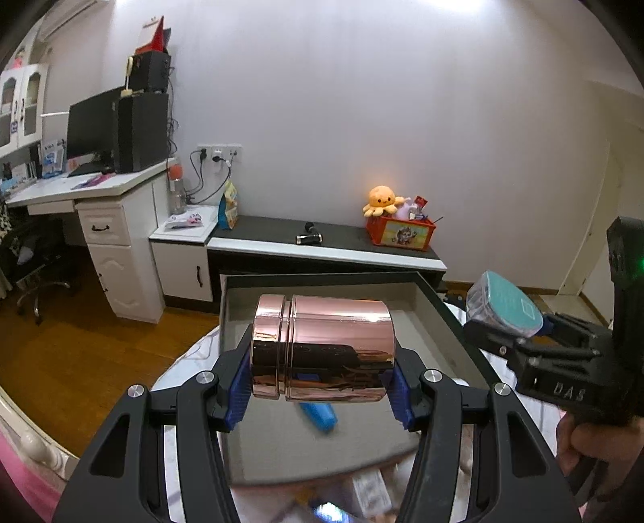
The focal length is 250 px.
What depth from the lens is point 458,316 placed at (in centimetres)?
36.3

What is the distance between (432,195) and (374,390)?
1476 mm

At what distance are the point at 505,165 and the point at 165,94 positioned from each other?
6.655 ft

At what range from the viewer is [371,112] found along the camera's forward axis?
1066mm

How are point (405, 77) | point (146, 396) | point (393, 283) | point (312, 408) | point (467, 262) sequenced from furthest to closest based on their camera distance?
point (467, 262)
point (405, 77)
point (393, 283)
point (312, 408)
point (146, 396)

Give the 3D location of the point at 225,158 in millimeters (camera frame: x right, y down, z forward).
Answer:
(-469, -549, 1141)

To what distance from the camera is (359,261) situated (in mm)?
1087

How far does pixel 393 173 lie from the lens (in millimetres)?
1245

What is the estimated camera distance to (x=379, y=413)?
0.714 ft

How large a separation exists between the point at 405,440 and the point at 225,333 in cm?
21.5

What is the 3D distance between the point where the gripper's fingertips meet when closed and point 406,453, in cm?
12.8

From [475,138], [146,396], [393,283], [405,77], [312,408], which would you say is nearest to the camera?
[146,396]

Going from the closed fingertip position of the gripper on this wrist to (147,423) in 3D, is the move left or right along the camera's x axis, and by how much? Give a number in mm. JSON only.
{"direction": "left", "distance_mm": 50}

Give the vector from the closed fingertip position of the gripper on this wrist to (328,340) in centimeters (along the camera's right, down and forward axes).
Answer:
(0.5, -0.9, -4.9)

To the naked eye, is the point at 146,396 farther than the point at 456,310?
No

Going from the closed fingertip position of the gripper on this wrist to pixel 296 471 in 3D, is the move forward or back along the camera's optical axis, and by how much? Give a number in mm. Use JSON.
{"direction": "forward", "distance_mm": 28}

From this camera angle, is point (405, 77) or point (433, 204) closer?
point (405, 77)

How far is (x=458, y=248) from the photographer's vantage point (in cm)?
152.3

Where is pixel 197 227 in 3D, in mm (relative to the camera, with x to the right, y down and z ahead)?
(-553, -171, 1055)

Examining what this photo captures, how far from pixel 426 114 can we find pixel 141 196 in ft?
4.777

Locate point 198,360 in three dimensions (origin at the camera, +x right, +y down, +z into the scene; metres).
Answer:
(-0.132, 0.108, 0.242)

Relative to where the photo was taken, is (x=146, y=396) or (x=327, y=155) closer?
(x=146, y=396)

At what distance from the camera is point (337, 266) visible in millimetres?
1100

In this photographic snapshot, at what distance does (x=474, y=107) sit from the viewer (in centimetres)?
101.6

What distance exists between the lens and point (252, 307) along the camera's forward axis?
31.1 centimetres

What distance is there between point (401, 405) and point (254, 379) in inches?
2.07

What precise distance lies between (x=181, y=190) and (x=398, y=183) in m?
1.173
